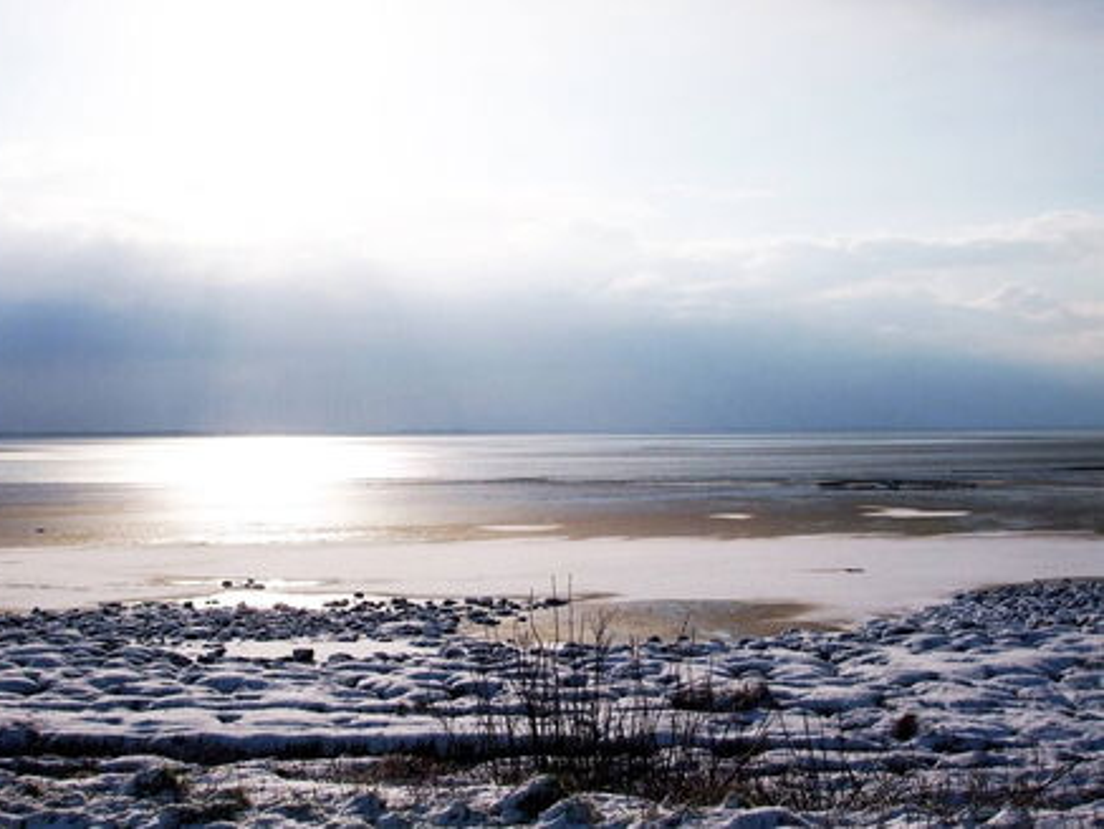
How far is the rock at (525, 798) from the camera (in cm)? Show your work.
Edge pixels: (502, 820), (557, 777)
True size: about 40.4 cm
Size in pixels = sqrt((557 - 502)^2 + (820 - 777)^2) = 70 px
Focal length: about 1220 px
Distance = focal length * true size / size in pixels = 1220 * 40.4 / 70 = 704.1 cm
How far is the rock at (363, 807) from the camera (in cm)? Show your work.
Edge pixels: (343, 807), (387, 807)
True size: about 25.7 cm
Size in pixels = 387 - 343 = 44 px
Distance = focal length * true size / size in pixels = 1220 * 25.7 / 44 = 712.6 cm
